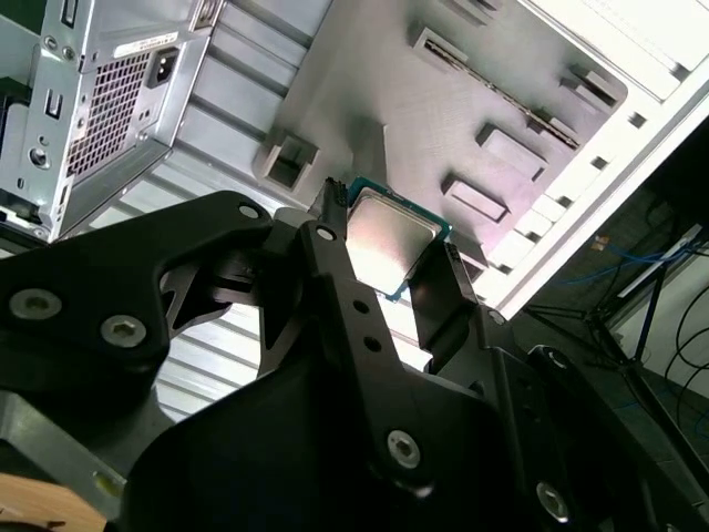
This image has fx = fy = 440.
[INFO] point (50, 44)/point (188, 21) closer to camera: point (50, 44)
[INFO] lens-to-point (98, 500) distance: 6.2cm
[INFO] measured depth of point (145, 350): 6.5cm
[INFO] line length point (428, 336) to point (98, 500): 9.8cm
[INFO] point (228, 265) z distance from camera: 10.6cm
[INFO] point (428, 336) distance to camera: 13.9cm
